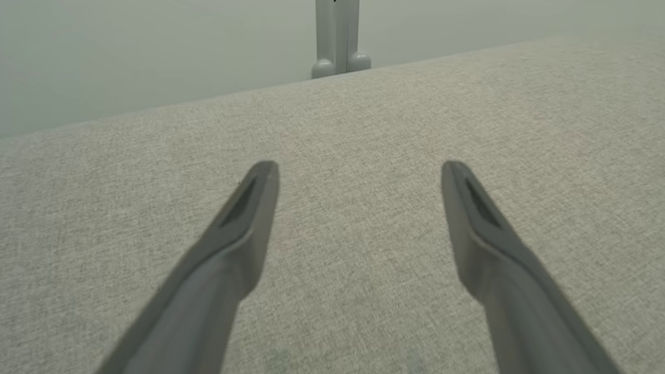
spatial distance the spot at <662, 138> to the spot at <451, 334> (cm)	22.7
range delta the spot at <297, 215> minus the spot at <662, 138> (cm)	-5.9
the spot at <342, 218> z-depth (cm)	20.2
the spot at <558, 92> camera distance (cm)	31.6
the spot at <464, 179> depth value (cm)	9.8
